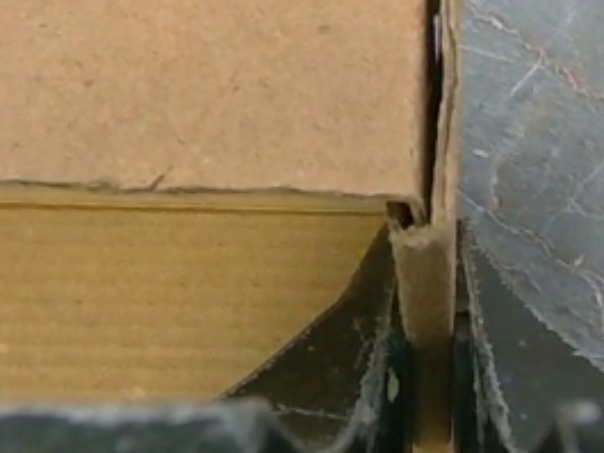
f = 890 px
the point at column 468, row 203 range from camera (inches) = 7.0
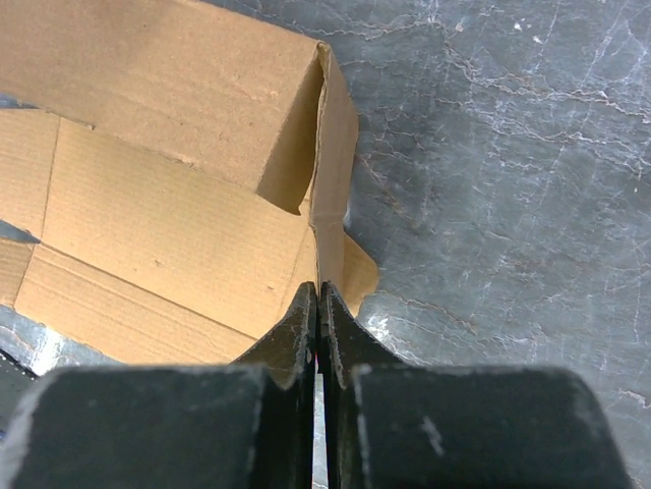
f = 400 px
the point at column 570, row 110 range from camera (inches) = 7.2
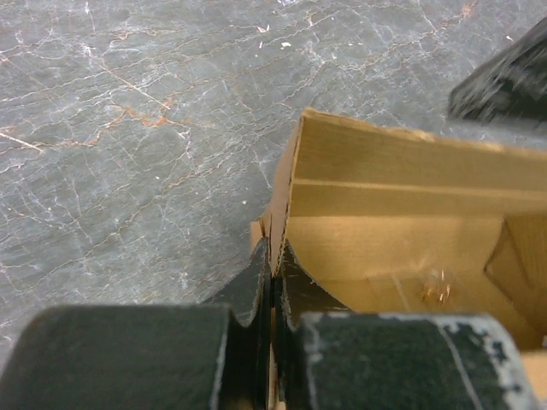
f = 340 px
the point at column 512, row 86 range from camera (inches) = 4.5
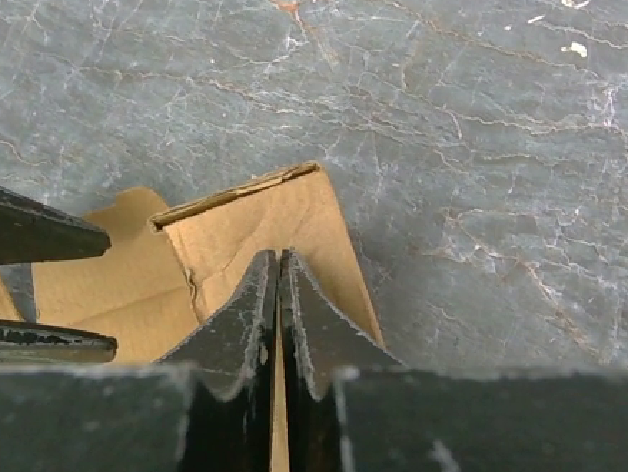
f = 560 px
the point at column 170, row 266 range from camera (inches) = 9.4
